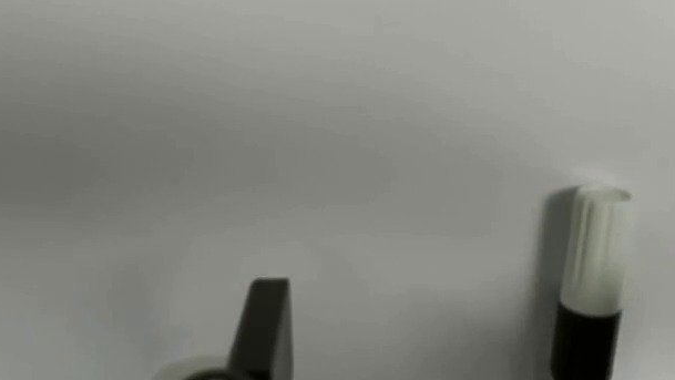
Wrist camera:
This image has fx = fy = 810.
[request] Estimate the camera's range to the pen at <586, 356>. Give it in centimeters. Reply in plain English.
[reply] The depth of the pen at <586, 356> is 19.3 centimeters.
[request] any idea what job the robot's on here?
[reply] Can't tell for sure, maybe reaching for the marker
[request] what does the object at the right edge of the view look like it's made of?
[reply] Plastic, by the look of it
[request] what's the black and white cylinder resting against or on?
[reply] A plain pale grey surface
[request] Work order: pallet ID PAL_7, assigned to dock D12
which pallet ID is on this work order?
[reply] PAL_7
